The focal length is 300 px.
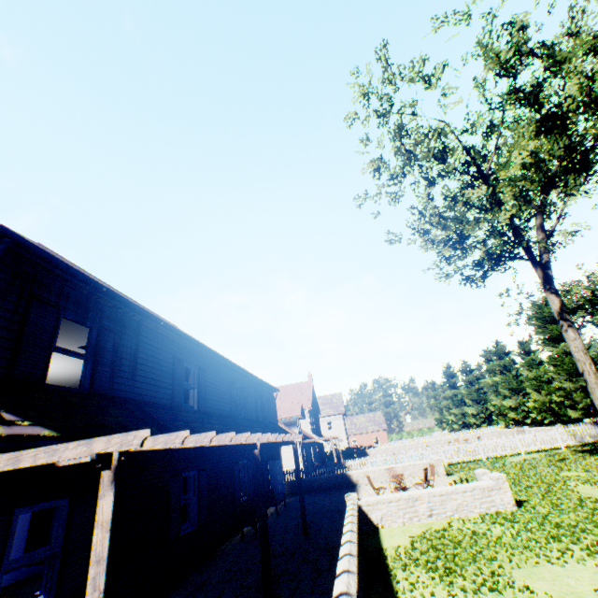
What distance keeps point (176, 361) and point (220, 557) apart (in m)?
6.39

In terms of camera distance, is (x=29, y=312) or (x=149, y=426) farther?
(x=149, y=426)

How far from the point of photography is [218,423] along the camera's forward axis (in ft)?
36.0

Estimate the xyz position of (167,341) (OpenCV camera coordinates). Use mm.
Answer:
(-4415, 1430, 10055)

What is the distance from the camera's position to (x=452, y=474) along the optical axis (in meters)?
17.9

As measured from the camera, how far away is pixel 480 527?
338 inches

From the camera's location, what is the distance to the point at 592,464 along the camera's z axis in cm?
1417

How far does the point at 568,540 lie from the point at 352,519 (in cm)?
501

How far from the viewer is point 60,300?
6367 millimetres

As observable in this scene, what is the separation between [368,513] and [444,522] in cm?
241

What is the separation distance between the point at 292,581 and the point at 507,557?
4939 millimetres

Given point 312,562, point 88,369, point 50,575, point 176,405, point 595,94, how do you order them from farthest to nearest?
point 595,94 → point 176,405 → point 312,562 → point 88,369 → point 50,575

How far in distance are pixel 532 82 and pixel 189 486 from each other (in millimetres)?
25319

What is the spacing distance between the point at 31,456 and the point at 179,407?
7.10m

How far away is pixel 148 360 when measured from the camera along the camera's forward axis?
29.0ft

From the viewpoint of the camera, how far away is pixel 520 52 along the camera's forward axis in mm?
12656

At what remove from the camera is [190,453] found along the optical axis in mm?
4344

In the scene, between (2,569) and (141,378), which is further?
(141,378)

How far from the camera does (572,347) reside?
1396cm

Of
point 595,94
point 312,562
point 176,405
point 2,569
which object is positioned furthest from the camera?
point 595,94

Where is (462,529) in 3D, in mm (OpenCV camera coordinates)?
(4722, 6632, 8609)

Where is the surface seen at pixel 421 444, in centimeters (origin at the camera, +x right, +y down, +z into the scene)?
(1786, 2112, 4347)

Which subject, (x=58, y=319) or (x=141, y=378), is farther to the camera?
(x=141, y=378)
